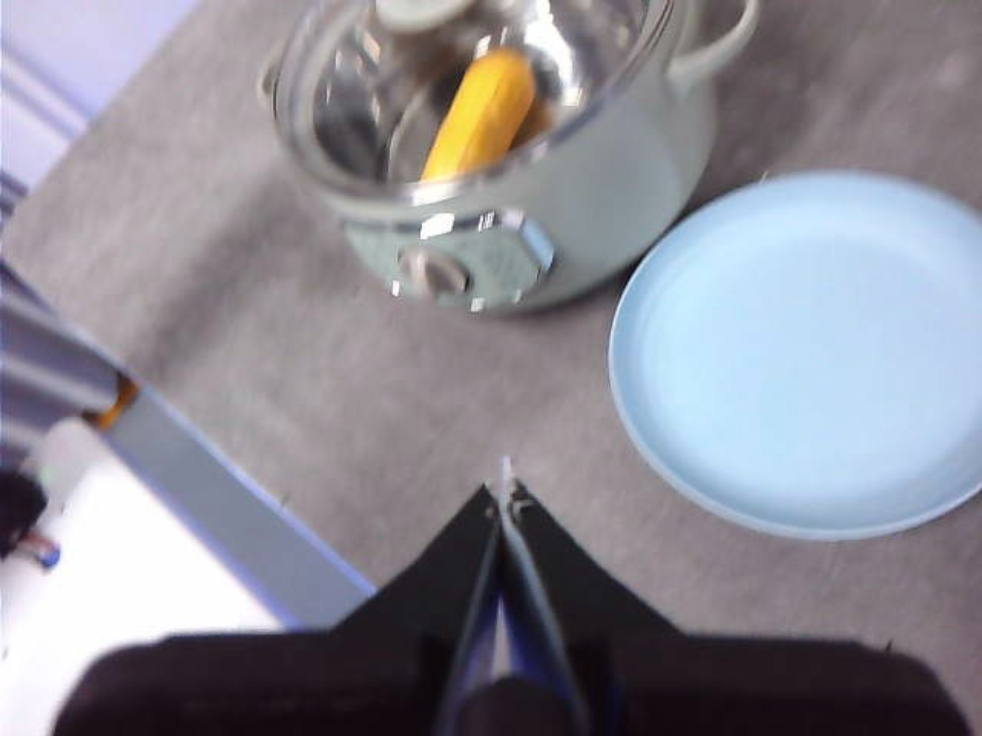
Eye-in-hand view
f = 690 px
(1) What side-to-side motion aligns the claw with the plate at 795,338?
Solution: Right: 15.6 cm.
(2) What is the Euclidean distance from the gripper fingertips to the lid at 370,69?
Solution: 39.9 cm.
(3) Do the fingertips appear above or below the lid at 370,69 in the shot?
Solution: Below.
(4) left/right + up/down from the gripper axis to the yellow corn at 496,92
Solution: Left: 0.3 cm, up: 7.5 cm.
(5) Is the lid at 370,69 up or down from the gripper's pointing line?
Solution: Up.
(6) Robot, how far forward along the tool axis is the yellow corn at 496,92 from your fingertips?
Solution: 33.6 cm.
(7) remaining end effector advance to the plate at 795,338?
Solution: 23.4 cm.
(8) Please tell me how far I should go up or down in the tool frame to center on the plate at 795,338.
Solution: Down: 4.8 cm.
